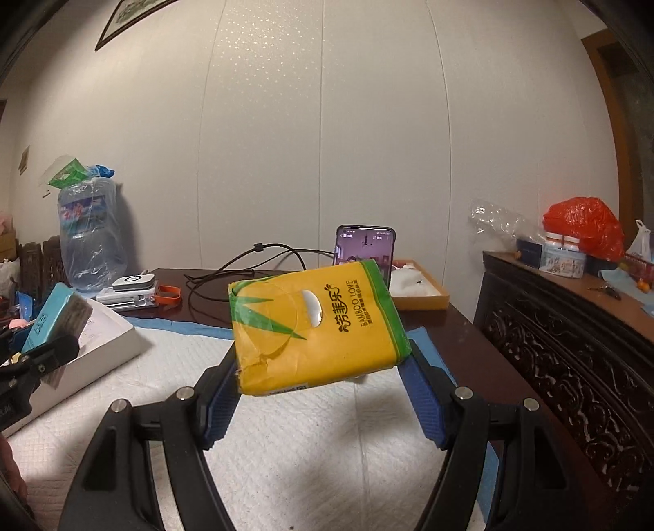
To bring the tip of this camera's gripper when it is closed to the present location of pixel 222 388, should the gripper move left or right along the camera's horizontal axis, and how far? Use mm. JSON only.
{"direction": "left", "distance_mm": 38}

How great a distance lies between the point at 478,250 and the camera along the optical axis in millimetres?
697

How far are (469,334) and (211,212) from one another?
2.484ft

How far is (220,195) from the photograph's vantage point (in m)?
0.705

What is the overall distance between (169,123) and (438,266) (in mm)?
1034

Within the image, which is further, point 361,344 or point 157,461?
point 157,461

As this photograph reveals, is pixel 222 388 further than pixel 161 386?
No

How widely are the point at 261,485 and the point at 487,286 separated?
798 millimetres

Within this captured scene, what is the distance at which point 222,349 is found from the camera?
0.319m

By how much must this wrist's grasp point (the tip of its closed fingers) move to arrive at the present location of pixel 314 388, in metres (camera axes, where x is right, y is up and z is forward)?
(-0.012, -0.084, 0.122)

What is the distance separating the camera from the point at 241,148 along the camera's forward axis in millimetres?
661

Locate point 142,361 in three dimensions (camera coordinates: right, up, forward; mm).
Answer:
(-249, -116, 263)

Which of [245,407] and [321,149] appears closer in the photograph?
[245,407]

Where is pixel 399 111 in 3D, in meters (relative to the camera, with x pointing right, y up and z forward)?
(0.220, 0.485, 0.600)

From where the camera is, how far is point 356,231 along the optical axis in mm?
306

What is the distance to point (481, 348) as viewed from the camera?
30.6 cm

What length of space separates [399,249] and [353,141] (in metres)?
0.342

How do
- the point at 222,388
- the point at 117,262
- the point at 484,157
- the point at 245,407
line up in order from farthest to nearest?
1. the point at 117,262
2. the point at 484,157
3. the point at 245,407
4. the point at 222,388

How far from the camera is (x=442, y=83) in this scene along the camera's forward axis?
0.552 meters

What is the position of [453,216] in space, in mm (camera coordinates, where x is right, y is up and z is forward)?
(390, 180, 676)

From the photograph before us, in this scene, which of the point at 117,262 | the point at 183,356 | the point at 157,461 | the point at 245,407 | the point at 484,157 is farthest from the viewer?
the point at 117,262

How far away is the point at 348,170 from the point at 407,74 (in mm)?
391

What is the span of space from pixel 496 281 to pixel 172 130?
1166mm

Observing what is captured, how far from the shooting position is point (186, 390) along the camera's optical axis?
0.073 metres

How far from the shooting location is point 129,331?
261mm

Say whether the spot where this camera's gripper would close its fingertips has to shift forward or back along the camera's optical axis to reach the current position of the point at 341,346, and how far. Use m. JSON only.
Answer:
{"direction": "back", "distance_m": 0.031}

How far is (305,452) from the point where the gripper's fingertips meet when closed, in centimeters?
11.7
